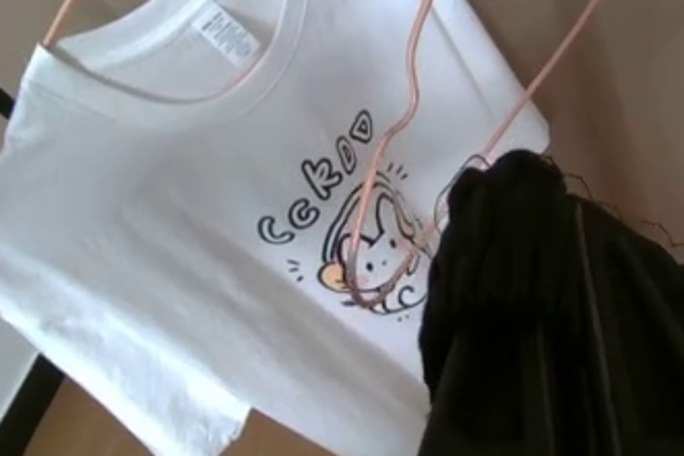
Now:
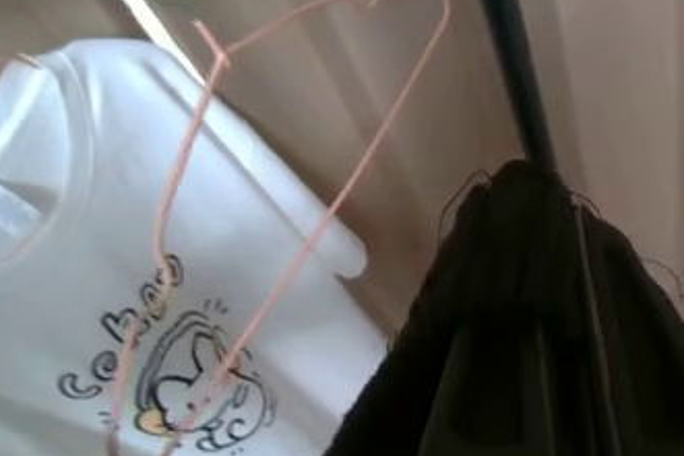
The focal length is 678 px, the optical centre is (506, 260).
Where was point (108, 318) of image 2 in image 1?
[307, 166]
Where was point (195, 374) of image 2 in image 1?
[376, 235]
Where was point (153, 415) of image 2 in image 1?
[335, 270]
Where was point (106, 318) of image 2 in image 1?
[305, 165]
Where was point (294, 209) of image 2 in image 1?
[485, 76]
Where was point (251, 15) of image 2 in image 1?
out of view
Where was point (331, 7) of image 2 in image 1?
out of view
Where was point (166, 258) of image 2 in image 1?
[360, 113]
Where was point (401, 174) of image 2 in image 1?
[597, 49]
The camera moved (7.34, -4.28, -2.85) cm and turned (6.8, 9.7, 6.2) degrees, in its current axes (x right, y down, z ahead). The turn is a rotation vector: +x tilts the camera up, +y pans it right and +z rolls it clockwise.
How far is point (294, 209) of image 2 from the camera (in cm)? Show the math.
Same point in image 1: (485, 76)
Lens distortion: small
Without the rotation = (485, 76) rotated by (-6.8, -9.7, -6.2) degrees = (355, 167)
Shift in x = 355 - 294 = 61 px
Pixels from centre = 355 - 506 = -151 px
Depth = (focal length * move right - pixels from centre * move ahead) / shift = (678 * 7.34 - (-151) * (-2.85)) / 61 = (4976.52 - 430.35) / 61 = 4546.17 / 61 = 74.5 cm
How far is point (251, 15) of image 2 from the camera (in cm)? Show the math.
Same point in image 1: out of view, so can't triangulate
Depth by eye: about 65.0 cm
